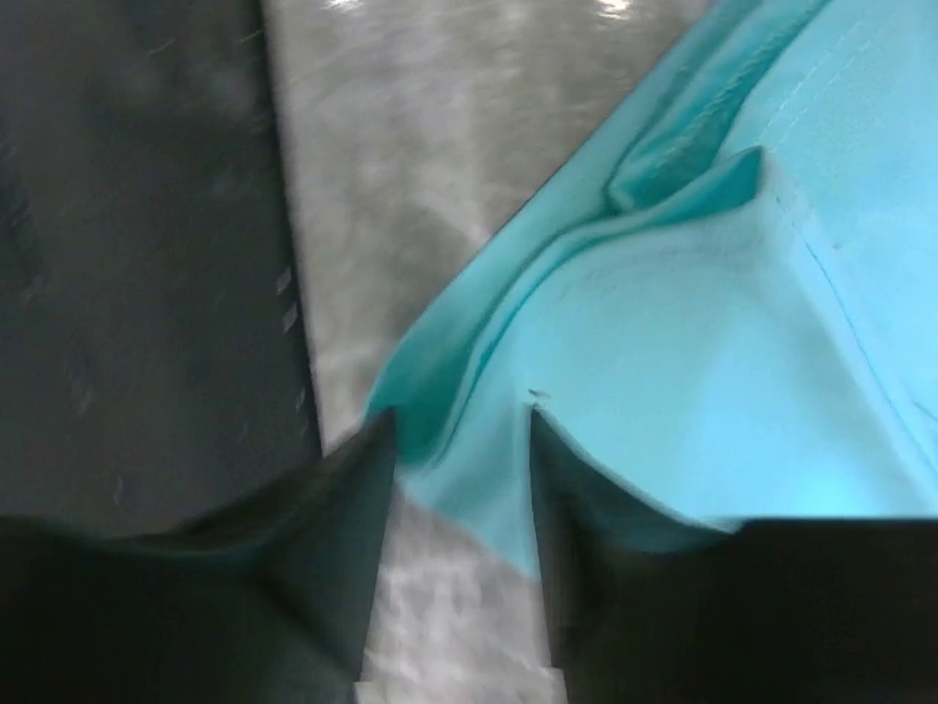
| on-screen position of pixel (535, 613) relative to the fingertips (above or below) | Below. |
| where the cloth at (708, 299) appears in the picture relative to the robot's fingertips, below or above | Above. |
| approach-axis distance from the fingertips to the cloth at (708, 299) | 0.02m. |
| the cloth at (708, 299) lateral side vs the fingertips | Right. |
